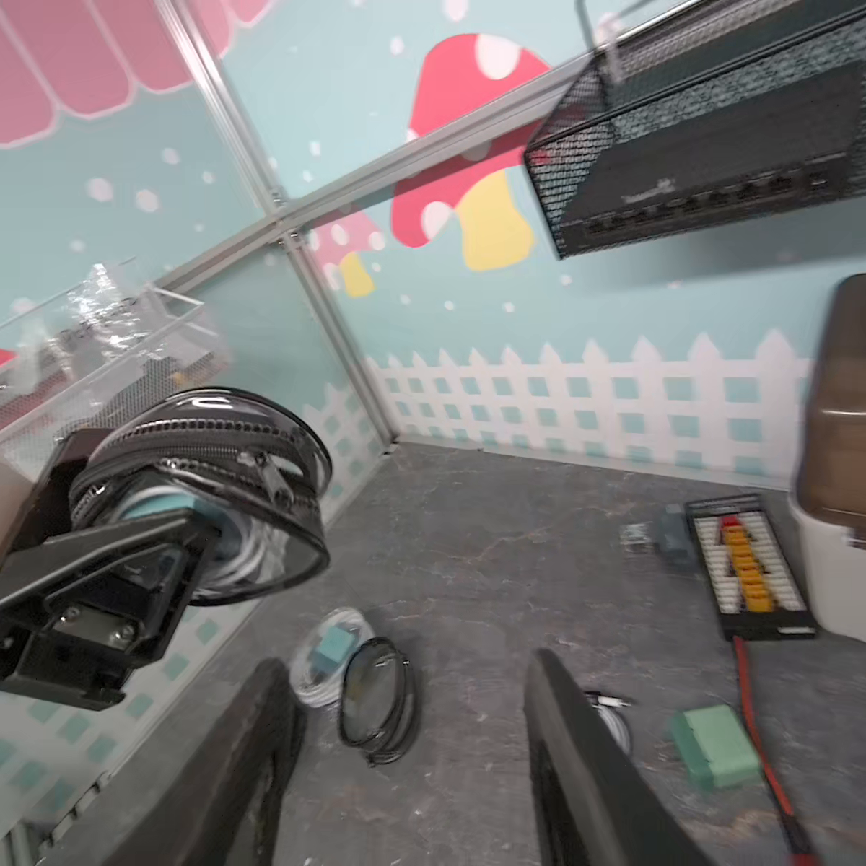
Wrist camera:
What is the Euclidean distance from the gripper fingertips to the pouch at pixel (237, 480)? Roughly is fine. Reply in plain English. I'd put it at 8 cm.
